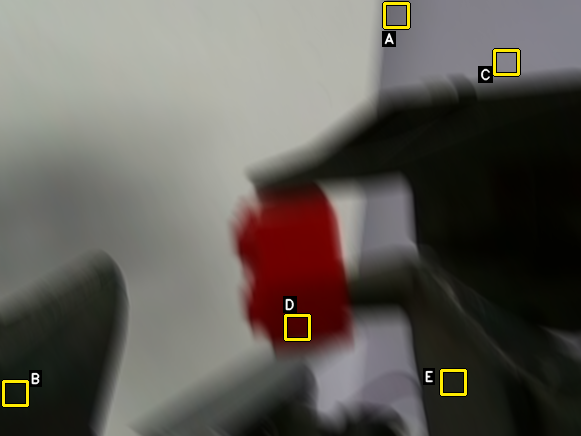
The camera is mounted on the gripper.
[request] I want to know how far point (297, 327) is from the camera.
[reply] It's roughly 16.2 cm from the lens.
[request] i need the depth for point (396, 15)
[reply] The camera is 84.0 cm from point (396, 15).
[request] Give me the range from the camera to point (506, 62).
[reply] Roughly 79.3 cm from the viewpoint.
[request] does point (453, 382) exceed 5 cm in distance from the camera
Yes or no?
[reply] yes
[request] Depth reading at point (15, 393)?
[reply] Maybe 9.3 cm.
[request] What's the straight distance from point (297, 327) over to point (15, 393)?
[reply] That's roughly 8.1 cm.
